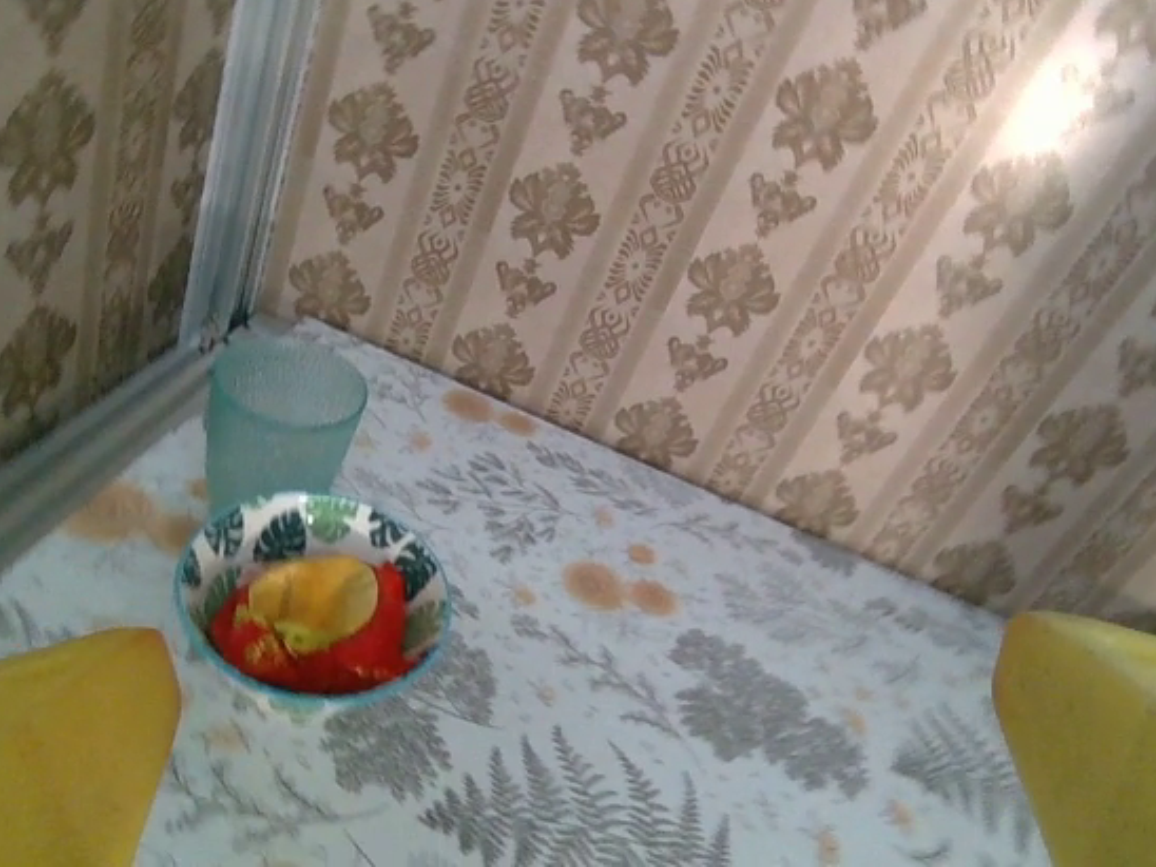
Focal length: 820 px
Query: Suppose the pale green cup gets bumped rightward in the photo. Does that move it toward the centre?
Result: Yes.
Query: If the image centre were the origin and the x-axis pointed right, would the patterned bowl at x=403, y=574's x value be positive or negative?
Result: Negative.
